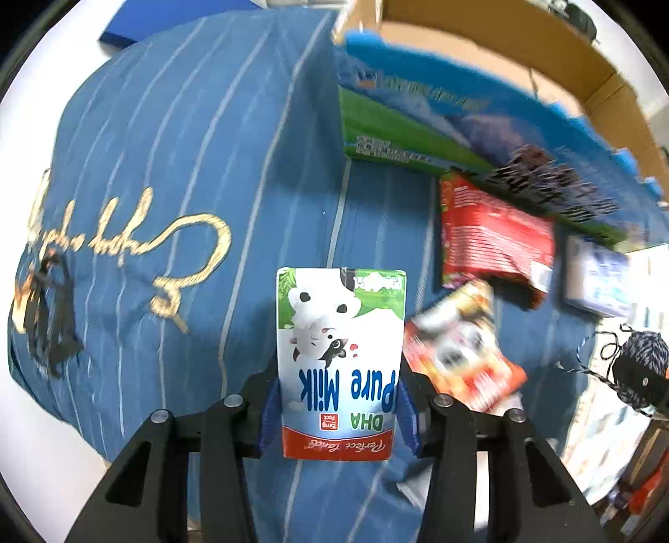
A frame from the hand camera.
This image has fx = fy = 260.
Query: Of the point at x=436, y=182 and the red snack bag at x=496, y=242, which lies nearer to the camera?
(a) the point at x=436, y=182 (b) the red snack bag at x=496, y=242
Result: (b)
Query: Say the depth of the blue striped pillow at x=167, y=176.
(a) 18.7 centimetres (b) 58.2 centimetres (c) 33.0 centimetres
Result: (a)
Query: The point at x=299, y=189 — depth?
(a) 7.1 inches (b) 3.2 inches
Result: (a)
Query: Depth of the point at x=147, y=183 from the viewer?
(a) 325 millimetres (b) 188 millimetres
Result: (b)
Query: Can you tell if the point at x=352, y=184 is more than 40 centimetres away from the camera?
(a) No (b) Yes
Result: (a)
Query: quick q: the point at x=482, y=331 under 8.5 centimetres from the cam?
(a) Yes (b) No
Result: (b)
